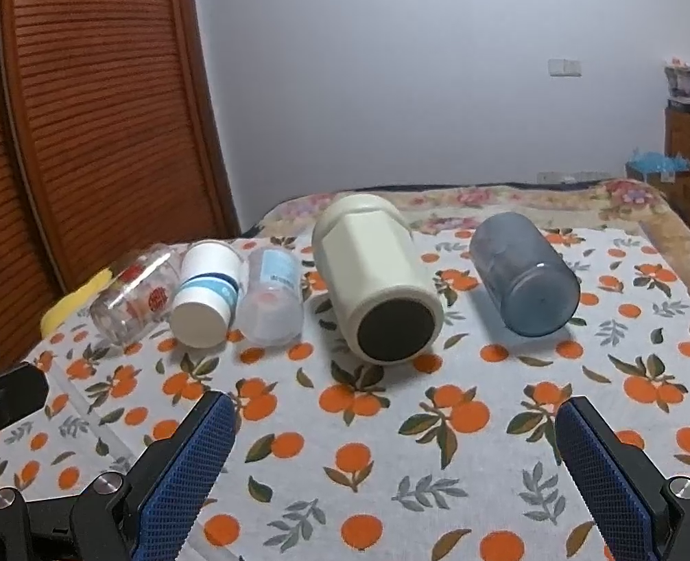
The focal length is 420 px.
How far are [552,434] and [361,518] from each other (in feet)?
0.39

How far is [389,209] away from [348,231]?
49 mm

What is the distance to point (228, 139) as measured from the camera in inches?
94.99

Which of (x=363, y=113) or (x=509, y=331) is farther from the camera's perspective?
(x=363, y=113)

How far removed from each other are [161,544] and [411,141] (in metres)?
2.27

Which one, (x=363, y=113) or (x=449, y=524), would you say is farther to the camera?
(x=363, y=113)

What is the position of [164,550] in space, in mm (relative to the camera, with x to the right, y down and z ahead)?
(-39, 55, 69)

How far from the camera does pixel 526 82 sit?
1.84m

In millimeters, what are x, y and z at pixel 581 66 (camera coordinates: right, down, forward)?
(1181, -1110, 1709)

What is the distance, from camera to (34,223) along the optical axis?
0.75m

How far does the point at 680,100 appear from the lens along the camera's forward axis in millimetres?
1488

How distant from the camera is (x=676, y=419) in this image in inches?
7.44

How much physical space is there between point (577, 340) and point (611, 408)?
2.90 inches

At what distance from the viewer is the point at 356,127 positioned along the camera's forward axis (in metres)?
2.20

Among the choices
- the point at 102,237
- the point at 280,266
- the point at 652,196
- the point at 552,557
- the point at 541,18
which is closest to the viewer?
the point at 552,557

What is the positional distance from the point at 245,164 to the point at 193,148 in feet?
3.90

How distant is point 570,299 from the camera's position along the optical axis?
0.894ft

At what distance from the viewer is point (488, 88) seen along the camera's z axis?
6.278 feet

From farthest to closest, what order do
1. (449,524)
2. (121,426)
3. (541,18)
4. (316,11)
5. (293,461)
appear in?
(316,11), (541,18), (121,426), (293,461), (449,524)

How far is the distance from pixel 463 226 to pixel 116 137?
100.3 cm

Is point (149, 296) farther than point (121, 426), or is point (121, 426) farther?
point (149, 296)

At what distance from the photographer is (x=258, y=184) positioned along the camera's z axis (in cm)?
250.7

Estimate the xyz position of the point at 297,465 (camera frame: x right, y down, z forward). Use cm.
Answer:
(-3.0, 10.8, 23.1)
